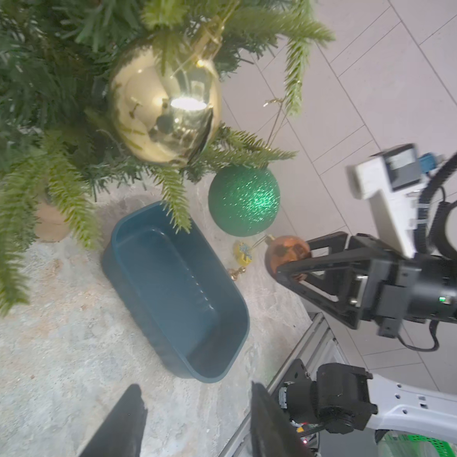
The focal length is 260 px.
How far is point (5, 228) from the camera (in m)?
0.127
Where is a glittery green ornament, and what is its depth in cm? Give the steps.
Location: (243, 191)
Endpoints: (208, 198), (279, 205)
Apparent size = sqrt((279 - 208)^2 + (205 - 198)^2) = 71 px
Real size: about 5.4 cm
Distance from the camera = focal length * real size / apparent size = 260 * 5.4 / 71 = 19.8 cm
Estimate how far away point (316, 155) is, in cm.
65.5
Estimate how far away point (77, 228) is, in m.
0.155
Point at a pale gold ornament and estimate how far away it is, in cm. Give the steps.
Location: (166, 107)
Endpoints: (108, 100), (220, 109)
Apparent size = sqrt((220 - 108)^2 + (109 - 100)^2) = 112 px
Real size: about 5.3 cm
Distance from the camera = focal length * real size / apparent size = 260 * 5.3 / 112 = 12.3 cm
